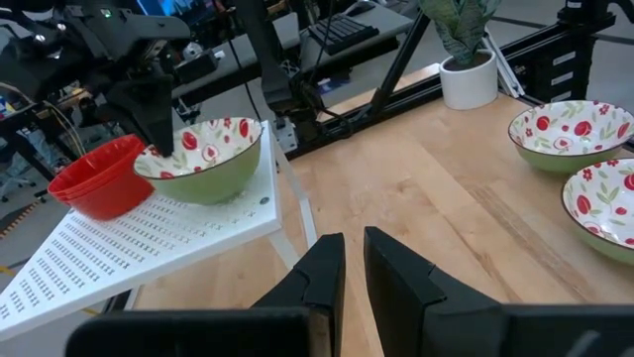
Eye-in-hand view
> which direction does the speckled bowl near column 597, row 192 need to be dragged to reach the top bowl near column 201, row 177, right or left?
Left
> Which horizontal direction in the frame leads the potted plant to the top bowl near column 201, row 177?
Left
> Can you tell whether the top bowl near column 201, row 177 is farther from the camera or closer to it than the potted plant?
Closer
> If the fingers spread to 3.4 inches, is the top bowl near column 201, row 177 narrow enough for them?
No
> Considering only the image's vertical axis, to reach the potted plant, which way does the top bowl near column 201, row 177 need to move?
Up
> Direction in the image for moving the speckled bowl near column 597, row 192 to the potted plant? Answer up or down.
Up
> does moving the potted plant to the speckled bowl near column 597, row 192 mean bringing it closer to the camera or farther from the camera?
Closer
